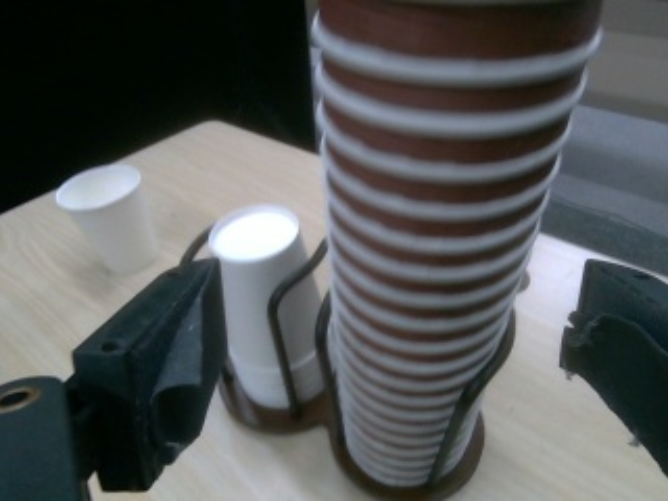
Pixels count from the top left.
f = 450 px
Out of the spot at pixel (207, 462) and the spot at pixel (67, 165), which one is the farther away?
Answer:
spot at pixel (67, 165)
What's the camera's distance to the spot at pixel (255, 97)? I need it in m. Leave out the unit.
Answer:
1.554
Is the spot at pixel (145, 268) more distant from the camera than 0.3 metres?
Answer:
Yep.
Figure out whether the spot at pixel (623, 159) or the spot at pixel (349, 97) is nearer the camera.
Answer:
spot at pixel (349, 97)
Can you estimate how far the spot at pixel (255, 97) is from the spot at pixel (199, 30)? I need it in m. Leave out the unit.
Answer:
0.314
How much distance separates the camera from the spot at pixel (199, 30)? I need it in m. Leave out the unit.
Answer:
1.273
